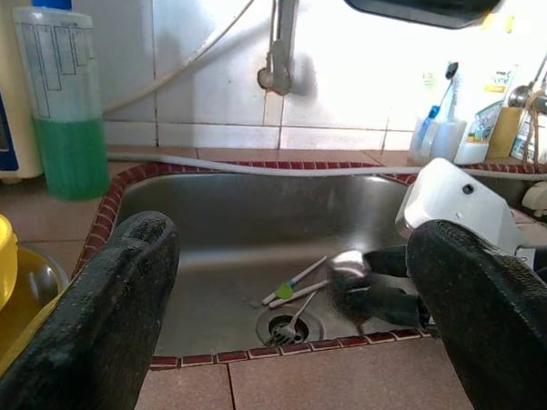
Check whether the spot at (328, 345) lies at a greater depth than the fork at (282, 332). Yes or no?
No.
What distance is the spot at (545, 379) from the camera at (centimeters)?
5.7
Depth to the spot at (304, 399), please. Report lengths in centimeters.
19.1
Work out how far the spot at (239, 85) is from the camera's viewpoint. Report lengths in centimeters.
53.9
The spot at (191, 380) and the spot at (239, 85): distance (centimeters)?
43.9
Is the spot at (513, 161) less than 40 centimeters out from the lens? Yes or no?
No.
